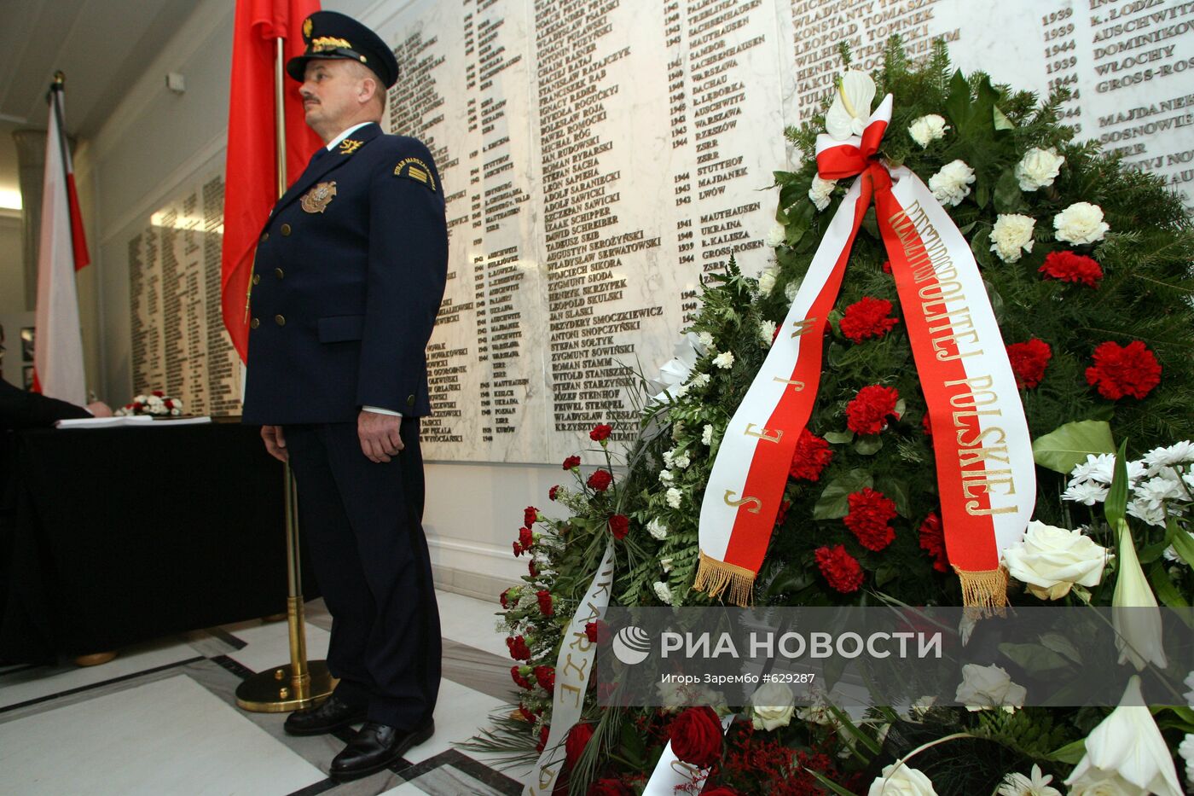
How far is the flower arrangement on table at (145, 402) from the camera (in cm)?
399.0
